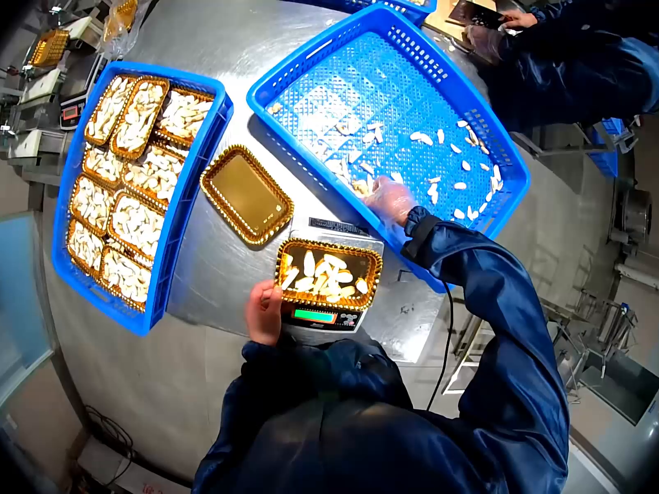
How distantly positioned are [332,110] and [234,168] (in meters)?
0.247

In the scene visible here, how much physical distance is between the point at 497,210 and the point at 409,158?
0.878 ft

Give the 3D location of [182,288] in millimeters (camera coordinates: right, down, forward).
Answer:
(-361, 101, 541)

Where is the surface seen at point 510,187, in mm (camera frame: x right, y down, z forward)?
(497, -164, 554)

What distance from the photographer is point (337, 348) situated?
0.522m

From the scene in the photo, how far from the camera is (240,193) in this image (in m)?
0.479

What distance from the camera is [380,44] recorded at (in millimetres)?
469

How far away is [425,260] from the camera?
0.364 meters

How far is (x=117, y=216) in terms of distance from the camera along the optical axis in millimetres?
438

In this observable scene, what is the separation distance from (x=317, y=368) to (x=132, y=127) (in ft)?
2.119

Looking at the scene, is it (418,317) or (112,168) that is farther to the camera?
(418,317)

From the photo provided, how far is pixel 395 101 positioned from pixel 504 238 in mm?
1422

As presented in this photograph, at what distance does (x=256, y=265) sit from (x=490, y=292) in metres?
0.465

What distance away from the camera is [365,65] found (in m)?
0.481

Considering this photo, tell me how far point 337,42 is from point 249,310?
0.586 m

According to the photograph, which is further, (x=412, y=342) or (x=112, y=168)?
(x=412, y=342)

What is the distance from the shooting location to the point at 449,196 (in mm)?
569

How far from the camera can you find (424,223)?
37.7 cm

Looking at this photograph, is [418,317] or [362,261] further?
[418,317]

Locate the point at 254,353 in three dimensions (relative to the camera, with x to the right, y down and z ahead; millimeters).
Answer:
(-121, 169, 368)

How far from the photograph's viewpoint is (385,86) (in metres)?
0.499
